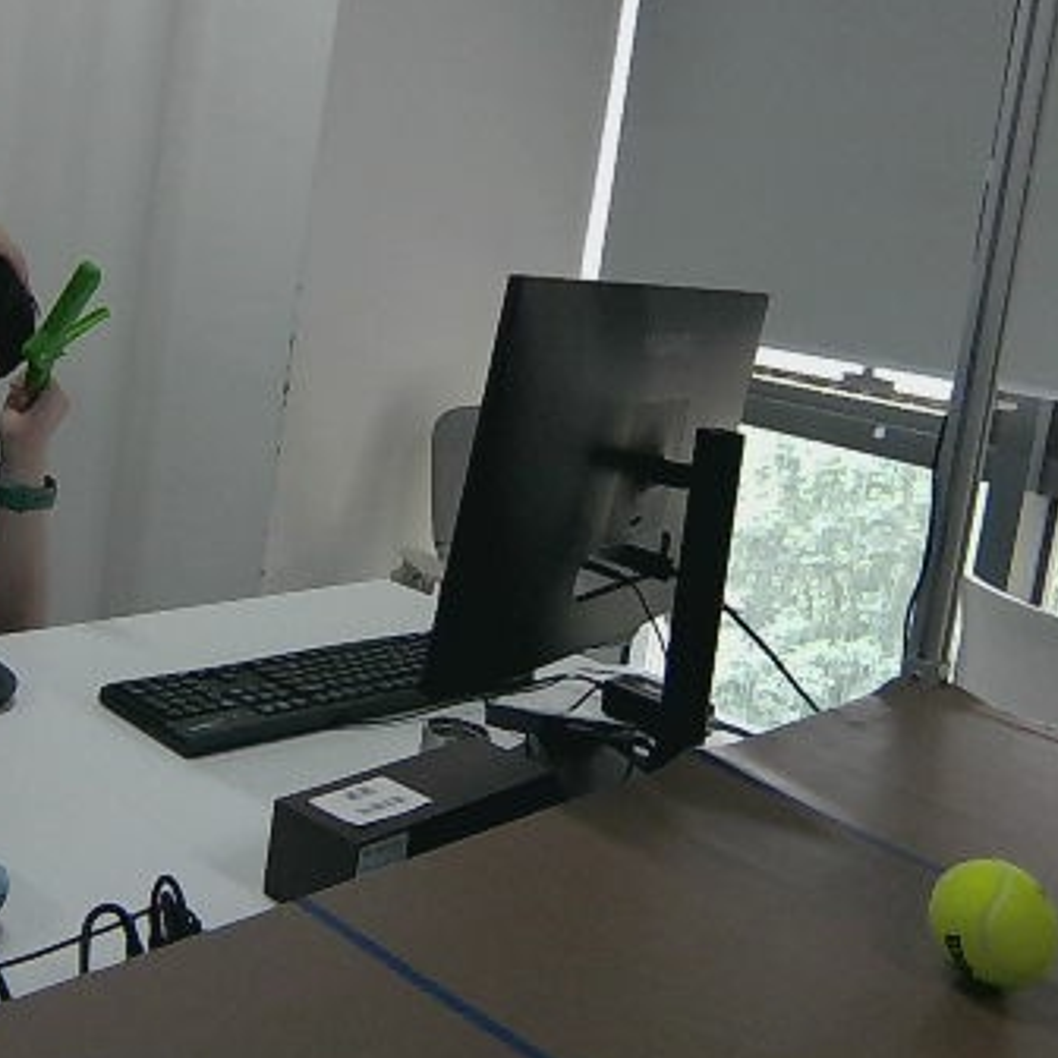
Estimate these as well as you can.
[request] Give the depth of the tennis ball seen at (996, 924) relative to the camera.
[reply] Somewhere near 79.5 cm.
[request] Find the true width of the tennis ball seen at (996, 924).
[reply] Somewhere near 6.2 cm.
